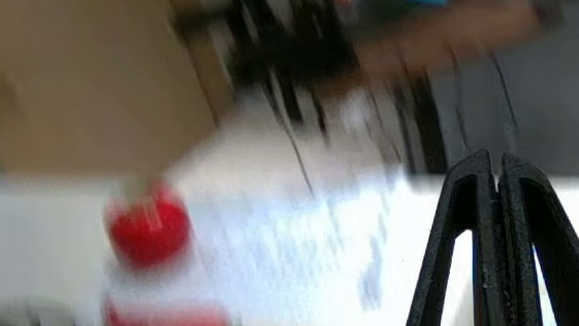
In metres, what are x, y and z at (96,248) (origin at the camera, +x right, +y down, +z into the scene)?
(-0.195, 0.091, 0.757)

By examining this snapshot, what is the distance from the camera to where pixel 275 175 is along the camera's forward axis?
8.633 feet

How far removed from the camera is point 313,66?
1182 mm

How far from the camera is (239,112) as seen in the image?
318.2cm

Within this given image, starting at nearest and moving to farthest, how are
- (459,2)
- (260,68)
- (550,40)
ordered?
(260,68), (459,2), (550,40)

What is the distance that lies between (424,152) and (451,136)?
469 millimetres

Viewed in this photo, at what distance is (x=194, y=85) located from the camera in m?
2.919

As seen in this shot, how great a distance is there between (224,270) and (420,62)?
67.4 centimetres

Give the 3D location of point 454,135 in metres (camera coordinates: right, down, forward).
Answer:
(0.505, -0.085, 2.027)

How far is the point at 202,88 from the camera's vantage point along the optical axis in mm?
2953

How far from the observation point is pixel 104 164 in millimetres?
2565

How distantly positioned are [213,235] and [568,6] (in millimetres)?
1349

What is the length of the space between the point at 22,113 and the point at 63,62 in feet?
0.731

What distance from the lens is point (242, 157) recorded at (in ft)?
9.257

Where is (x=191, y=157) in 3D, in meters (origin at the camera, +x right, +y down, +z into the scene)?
(-0.382, -0.016, 2.924)

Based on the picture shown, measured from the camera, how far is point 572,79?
5.832 ft

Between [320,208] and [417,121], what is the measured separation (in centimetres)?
92.2

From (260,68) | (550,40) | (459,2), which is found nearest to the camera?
(260,68)

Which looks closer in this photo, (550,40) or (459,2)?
(459,2)

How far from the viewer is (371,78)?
1180mm

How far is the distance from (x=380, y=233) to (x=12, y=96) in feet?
6.247
